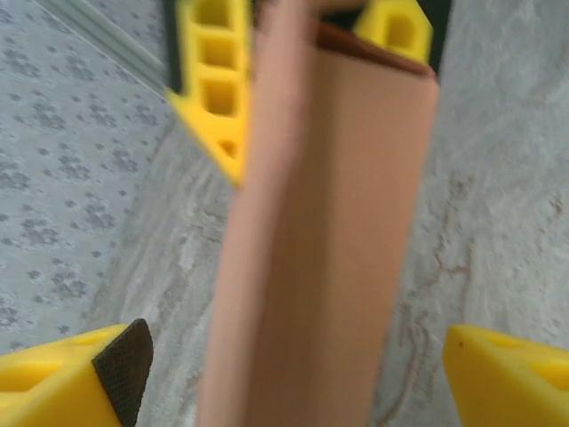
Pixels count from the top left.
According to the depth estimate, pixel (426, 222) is 20 cm from the camera.
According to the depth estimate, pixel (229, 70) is 11 cm from the camera.
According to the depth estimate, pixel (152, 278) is 41 cm from the camera.
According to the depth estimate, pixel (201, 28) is 10 cm from the camera.
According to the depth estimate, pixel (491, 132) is 20 cm from the camera.
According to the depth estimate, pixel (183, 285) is 36 cm from the camera.
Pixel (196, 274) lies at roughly 35 cm from the camera.
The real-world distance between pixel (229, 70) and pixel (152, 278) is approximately 36 cm.
